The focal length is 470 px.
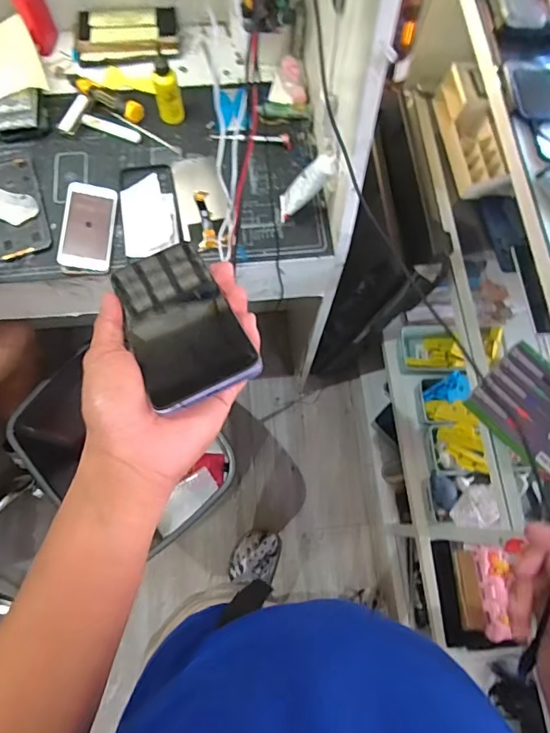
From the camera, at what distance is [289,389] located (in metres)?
1.425

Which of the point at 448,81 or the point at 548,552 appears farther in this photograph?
the point at 448,81

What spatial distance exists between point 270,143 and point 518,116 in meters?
0.349

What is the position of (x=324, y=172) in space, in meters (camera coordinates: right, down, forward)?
(0.065, -0.255, 0.621)

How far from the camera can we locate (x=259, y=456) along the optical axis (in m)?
1.361

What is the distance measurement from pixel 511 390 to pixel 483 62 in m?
0.506

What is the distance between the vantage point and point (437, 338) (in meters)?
1.114

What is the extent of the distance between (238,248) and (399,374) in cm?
57.8

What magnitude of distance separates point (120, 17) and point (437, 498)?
1.043m

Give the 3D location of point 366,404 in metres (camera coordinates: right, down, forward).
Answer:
(0.267, 0.111, 1.385)

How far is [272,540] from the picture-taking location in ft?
4.165

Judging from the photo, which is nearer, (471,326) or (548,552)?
(548,552)

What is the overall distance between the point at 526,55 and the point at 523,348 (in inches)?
17.81

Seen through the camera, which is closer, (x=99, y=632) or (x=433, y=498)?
(x=99, y=632)

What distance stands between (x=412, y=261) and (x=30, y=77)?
0.683 metres

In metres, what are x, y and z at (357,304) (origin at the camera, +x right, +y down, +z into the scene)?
(0.174, -0.131, 1.004)

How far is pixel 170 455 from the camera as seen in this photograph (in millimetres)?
295

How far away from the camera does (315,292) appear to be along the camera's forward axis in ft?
2.590

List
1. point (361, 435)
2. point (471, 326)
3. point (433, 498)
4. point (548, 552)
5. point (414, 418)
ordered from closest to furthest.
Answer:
1. point (548, 552)
2. point (471, 326)
3. point (433, 498)
4. point (414, 418)
5. point (361, 435)

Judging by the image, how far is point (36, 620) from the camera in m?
0.274

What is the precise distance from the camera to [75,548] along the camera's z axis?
0.277 m

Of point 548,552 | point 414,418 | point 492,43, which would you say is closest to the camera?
point 548,552

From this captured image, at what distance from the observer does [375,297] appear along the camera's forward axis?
958 mm
